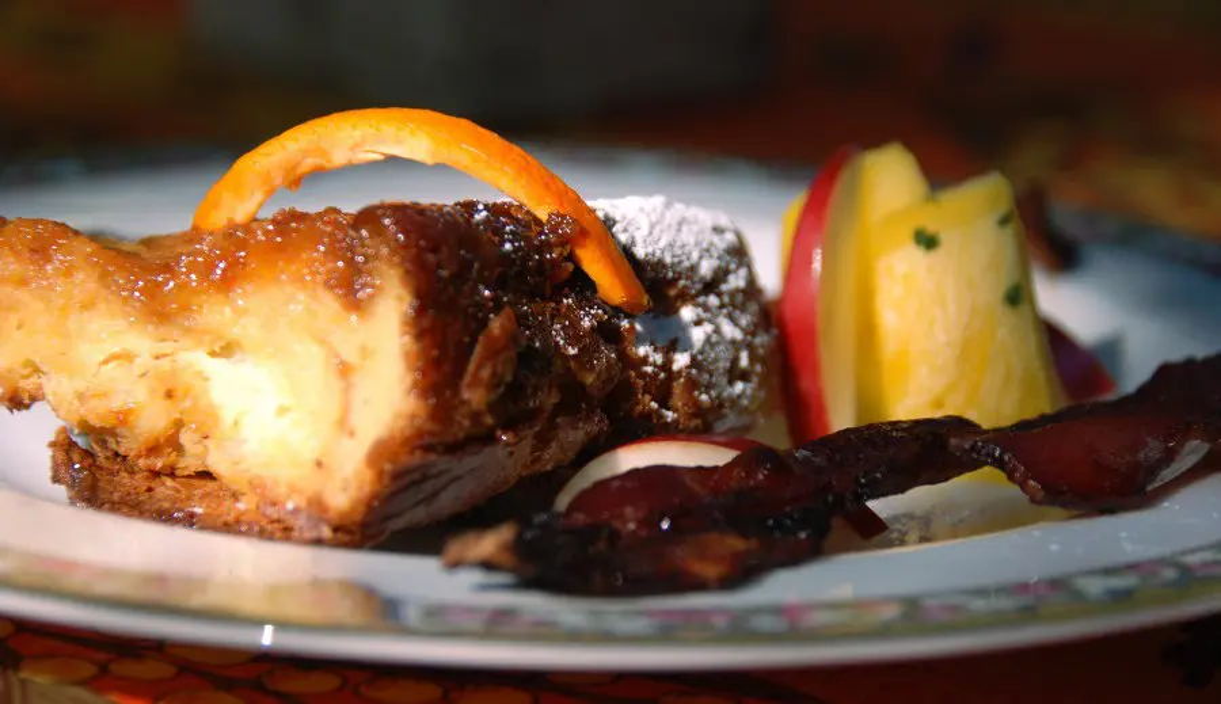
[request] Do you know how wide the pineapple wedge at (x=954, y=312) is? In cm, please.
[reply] about 2.7 cm
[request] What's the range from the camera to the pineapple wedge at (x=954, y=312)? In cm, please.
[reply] about 27.7 cm
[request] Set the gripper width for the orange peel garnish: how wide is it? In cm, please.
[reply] about 0.7 cm
